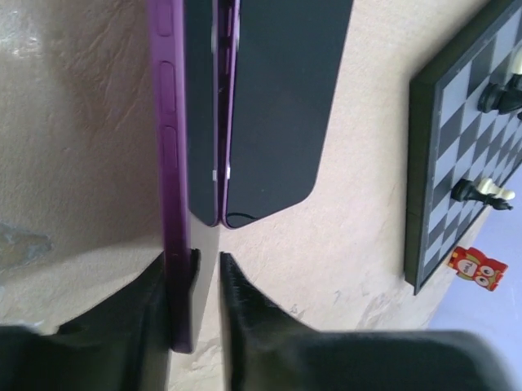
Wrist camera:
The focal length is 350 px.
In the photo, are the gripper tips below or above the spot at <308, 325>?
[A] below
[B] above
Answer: [B]
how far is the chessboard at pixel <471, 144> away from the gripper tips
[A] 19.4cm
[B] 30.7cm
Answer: [B]
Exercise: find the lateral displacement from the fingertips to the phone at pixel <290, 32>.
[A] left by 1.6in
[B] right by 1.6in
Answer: [B]
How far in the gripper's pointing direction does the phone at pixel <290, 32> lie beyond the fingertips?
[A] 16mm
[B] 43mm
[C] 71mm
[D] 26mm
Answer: [C]
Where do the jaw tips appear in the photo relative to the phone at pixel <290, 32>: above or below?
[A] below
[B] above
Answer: [A]
